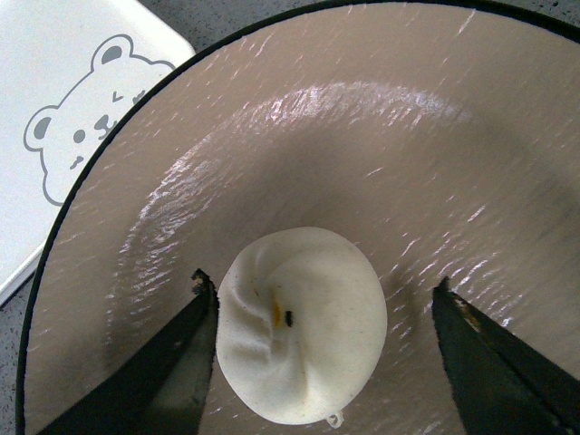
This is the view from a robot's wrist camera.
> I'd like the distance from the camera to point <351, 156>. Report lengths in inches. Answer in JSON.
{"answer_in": 5.4}
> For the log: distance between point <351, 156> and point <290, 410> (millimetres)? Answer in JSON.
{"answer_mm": 88}
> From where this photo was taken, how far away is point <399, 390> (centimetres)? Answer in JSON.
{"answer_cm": 10.7}
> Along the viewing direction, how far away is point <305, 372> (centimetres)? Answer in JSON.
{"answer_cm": 9.3}
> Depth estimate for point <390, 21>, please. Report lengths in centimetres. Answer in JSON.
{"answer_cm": 11.9}
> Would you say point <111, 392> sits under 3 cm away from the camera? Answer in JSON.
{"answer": false}
